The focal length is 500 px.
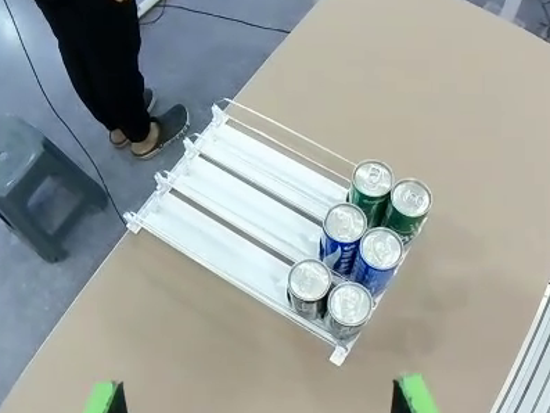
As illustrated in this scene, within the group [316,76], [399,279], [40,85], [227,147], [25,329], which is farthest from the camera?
[40,85]

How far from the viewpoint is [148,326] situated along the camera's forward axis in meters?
0.68

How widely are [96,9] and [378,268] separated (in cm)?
101.2

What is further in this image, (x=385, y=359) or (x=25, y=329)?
(x=25, y=329)

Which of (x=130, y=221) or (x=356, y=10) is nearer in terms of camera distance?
(x=130, y=221)

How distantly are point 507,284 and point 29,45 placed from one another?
235.6 centimetres

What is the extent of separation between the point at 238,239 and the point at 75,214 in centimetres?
122.1

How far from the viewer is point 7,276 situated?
5.497ft

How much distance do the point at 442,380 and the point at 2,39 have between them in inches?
100.56

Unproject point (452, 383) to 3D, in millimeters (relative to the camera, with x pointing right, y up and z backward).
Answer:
(247, -241, -629)

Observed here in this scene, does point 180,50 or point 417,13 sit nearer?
point 417,13

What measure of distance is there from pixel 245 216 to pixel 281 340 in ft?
0.63

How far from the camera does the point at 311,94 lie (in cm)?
83.4

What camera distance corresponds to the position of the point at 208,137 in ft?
2.63

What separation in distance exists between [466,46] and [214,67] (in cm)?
138.4

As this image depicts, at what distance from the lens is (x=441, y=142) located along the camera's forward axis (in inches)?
31.00

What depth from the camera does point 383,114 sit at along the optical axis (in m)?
0.81

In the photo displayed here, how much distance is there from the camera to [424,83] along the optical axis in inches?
33.01

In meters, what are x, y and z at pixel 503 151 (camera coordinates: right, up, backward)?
(0.384, 0.095, -0.776)

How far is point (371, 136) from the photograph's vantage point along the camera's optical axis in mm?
795

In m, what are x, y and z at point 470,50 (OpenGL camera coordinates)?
(0.371, 0.299, -0.871)

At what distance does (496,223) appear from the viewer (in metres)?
0.72

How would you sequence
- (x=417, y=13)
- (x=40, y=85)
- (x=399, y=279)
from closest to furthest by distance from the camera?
(x=399, y=279) → (x=417, y=13) → (x=40, y=85)
